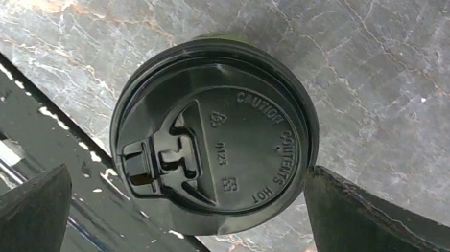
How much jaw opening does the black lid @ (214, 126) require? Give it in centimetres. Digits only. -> 8.3
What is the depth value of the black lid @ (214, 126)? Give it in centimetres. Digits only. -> 16.9
